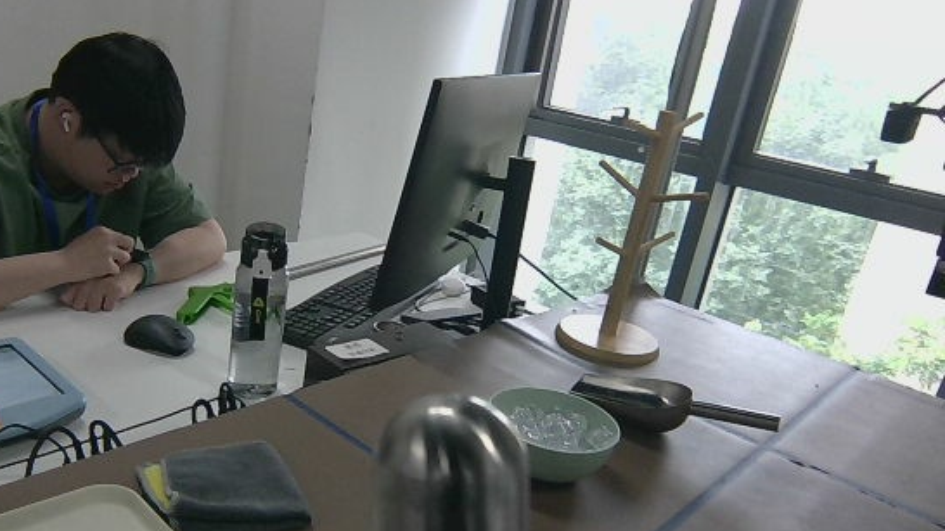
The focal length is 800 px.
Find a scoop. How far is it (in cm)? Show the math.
Position in the image: (658, 405)
Opposite edges: (571, 390), (778, 425)
Apparent size = sqrt((778 - 571)**2 + (425 - 390)**2) = 210 px
Physical size ~ 23.7 cm
Distance = focal length * physical size / apparent size = 800 * 23.7 / 210 = 90.3 cm
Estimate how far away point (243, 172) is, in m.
2.725
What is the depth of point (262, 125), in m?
2.635
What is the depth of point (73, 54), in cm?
134.3
